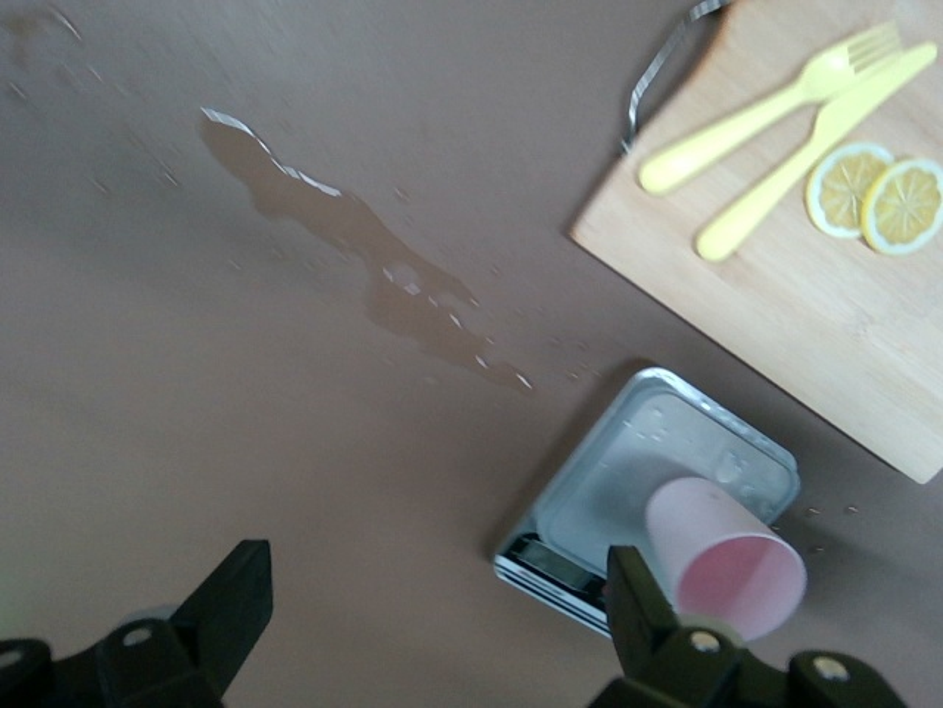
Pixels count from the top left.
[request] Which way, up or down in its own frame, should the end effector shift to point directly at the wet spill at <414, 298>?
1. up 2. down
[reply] 1. up
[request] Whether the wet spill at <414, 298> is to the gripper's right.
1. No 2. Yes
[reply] 1. No
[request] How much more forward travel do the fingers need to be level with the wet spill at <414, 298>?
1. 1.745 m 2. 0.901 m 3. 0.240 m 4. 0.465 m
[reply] 3. 0.240 m
